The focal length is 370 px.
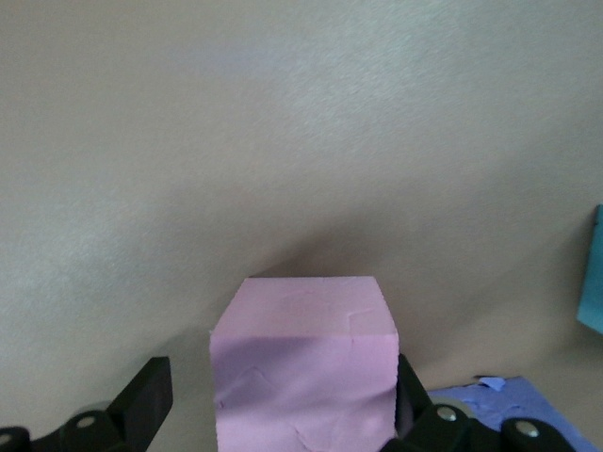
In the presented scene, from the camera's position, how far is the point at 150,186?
0.553ft

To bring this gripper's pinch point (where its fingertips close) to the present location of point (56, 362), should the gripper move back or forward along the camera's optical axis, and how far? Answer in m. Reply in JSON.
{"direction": "forward", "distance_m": 0.023}

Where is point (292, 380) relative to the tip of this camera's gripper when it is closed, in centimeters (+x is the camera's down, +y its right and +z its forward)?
(-0.8, 0.7, -4.2)

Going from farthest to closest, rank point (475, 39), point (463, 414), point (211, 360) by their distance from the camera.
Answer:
point (475, 39)
point (211, 360)
point (463, 414)

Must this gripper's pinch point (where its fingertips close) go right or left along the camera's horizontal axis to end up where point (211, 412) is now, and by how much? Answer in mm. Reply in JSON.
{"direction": "left", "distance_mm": 38}

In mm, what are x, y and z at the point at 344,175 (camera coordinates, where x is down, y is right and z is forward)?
(-24, 18, 166)

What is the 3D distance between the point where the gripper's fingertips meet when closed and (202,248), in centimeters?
6.3

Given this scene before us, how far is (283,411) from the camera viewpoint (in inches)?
4.88

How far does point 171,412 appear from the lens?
0.627 ft

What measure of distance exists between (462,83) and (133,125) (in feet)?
0.482

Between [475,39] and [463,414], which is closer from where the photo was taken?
[463,414]

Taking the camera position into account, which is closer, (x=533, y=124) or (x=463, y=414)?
(x=463, y=414)

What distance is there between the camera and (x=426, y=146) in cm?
16.3

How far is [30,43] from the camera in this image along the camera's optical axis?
15.8 centimetres

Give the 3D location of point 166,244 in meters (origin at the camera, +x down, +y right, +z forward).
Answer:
(0.008, -0.066, 0.174)

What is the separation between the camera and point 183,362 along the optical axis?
0.185 meters

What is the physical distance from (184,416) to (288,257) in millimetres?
104

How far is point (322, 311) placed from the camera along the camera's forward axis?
136mm

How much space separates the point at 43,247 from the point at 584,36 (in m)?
0.261

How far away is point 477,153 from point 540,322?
90mm

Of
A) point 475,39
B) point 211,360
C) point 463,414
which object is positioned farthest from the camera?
point 475,39

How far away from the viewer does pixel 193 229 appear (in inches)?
6.77

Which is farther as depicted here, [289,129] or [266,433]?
[289,129]

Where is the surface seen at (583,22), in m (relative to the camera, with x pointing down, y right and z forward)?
(-0.086, 0.117, 0.152)

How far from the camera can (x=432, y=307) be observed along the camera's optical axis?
17.7cm

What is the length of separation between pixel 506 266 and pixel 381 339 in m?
0.092

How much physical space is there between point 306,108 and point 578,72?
0.388 ft
